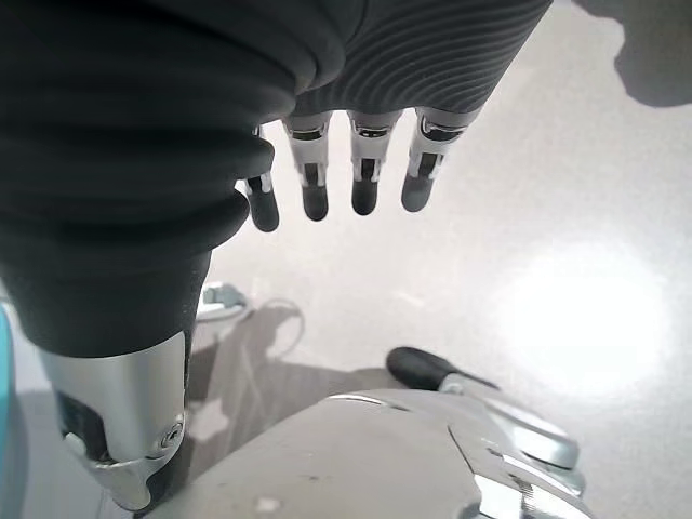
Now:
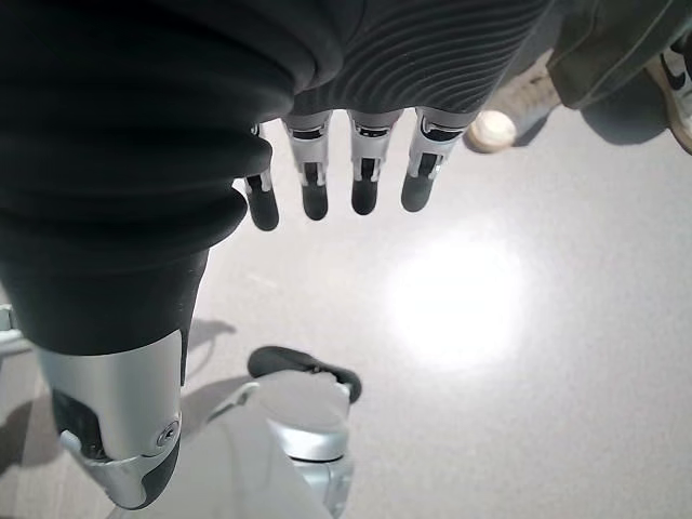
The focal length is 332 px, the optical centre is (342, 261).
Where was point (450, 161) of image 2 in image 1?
[653, 165]
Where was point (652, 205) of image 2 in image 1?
out of view
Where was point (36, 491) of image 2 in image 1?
[215, 425]
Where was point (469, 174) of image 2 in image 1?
[678, 182]
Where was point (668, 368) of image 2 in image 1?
out of view
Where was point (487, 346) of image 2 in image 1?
[680, 389]
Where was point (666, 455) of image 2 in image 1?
out of view
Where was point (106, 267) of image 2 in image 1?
on the gripper
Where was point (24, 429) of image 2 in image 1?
[212, 374]
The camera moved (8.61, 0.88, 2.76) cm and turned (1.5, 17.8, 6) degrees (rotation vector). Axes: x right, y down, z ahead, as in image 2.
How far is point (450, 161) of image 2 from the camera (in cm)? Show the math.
In image 1: (653, 165)
Lens distortion: small
Corrected for the turn = (653, 165) rotated by (-1.5, -17.8, -6) degrees = (490, 171)
Disparity in x = 490 - 450 = 40 px
Pixels from centre = 490 - 342 = 148 px
Depth = (focal length · move right - pixels from centre · move ahead) / disparity = (332 · 8.61 - 148 · 2.76) / 40 = (2858.52 - 408.48) / 40 = 2450.04 / 40 = 61.3 cm
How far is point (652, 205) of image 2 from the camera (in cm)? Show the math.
In image 1: out of view, so can't triangulate
Depth by eye ≈ 59.9 cm
